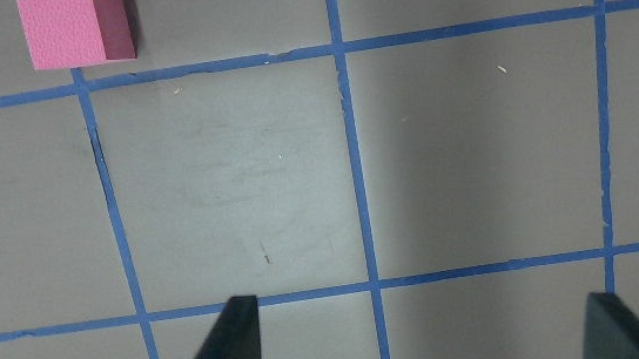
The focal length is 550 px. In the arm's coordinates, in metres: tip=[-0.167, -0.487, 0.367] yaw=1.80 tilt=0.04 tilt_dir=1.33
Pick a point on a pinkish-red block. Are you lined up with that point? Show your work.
Pinkish-red block: pixel (75, 27)
Going straight down, the gripper lands at: (388, 123)
Gap right in the image ≈ -0.249 m
Gap up in the image ≈ 0.092 m
Image right, in the arm's axes = (cos(yaw), sin(yaw)) = (cos(1.80), sin(1.80)) = (-0.227, 0.974)
Image up, in the arm's axes = (-sin(yaw), cos(yaw)) = (-0.974, -0.227)
Move = gap right × image right + gap up × image up = -0.249 × (-0.227, 0.974) + 0.092 × (-0.974, -0.227) = (-0.033, -0.263) m
New position = tip + move = (-0.167, -0.487) + (-0.033, -0.263) = (-0.200, -0.750) m
Distance to move = √((-0.033)² + (-0.263)²) = 0.265 m
Lined up (within 0.02 m)? 0.265 ≥ 0.02, so no
